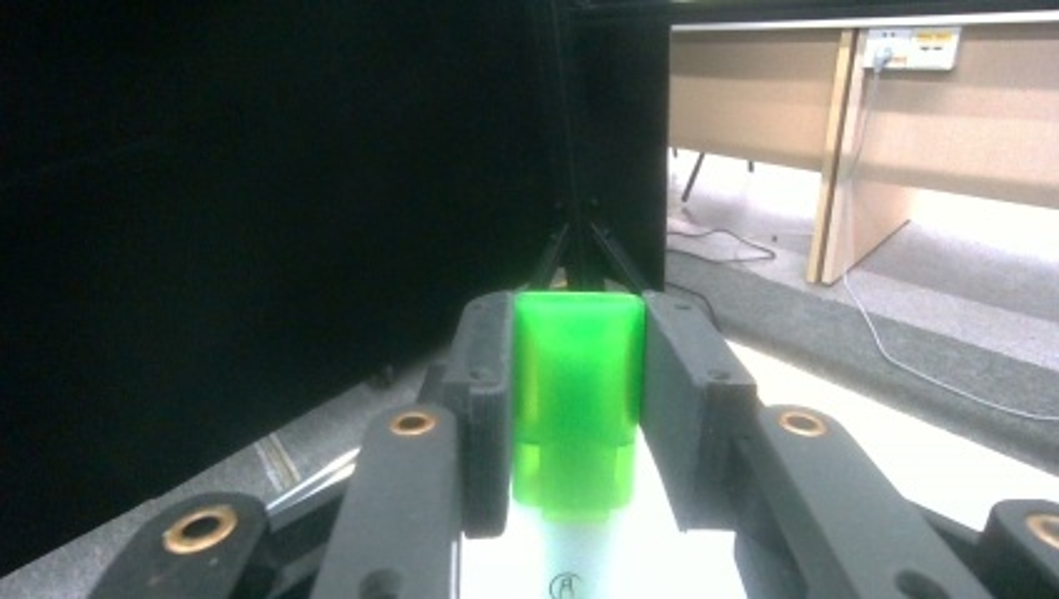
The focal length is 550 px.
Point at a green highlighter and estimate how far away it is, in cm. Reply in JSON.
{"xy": [578, 330], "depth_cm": 9.2}
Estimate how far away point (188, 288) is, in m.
0.957
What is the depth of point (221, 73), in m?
0.859
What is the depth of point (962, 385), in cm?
118.6
